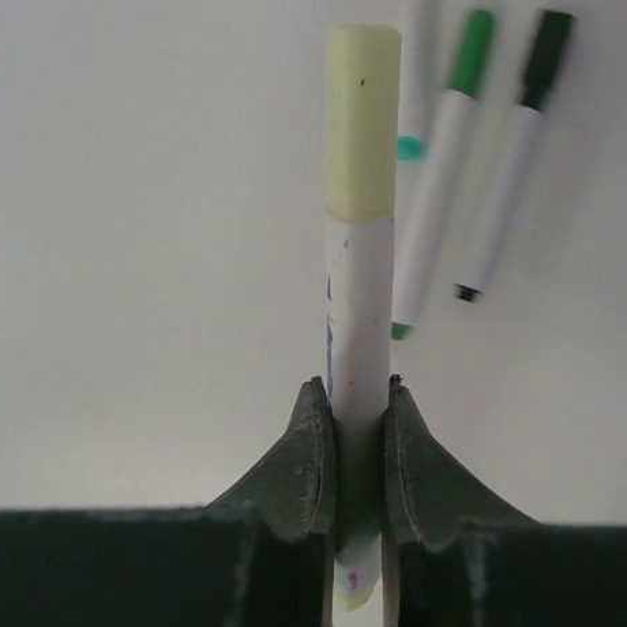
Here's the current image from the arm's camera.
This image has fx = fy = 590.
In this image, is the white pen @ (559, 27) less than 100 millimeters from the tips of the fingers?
nope

